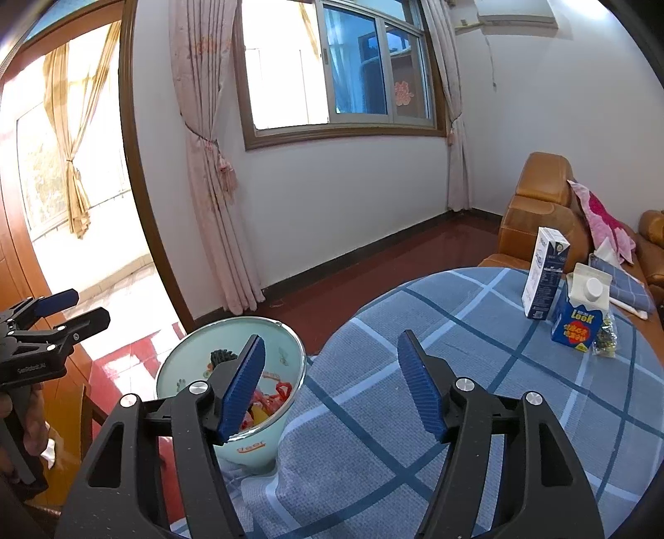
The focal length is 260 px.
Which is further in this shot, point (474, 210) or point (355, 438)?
point (474, 210)

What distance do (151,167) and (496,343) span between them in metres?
1.248

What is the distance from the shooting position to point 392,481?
15.8 centimetres

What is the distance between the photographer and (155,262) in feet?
3.267

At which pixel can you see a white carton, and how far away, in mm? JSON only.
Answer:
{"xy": [546, 274], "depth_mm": 261}

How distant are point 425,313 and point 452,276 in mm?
117

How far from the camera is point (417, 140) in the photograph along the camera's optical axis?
5.795ft

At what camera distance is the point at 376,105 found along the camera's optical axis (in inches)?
59.87

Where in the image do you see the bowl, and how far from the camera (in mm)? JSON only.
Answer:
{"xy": [286, 353], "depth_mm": 383}

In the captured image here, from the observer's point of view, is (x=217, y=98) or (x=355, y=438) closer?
(x=355, y=438)

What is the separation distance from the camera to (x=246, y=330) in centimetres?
39.5

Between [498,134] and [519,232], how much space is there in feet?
5.421

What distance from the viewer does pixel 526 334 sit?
0.276 meters

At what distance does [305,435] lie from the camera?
204mm

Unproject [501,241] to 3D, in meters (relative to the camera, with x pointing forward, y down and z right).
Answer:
(0.929, -0.134, 0.759)

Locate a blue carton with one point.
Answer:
[581,315]

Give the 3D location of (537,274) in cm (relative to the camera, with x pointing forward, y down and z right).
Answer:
(28.4, 0.3, 30.7)

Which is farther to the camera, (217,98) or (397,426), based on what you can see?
(217,98)

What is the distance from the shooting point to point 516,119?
5.100 feet

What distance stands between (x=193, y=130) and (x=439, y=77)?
212.5cm

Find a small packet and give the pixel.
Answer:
(606,336)
